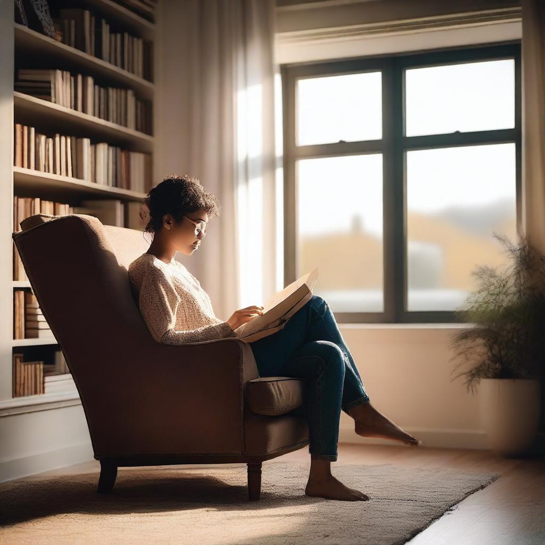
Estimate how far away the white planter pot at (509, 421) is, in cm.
357.4
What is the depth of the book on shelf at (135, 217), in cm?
417.2
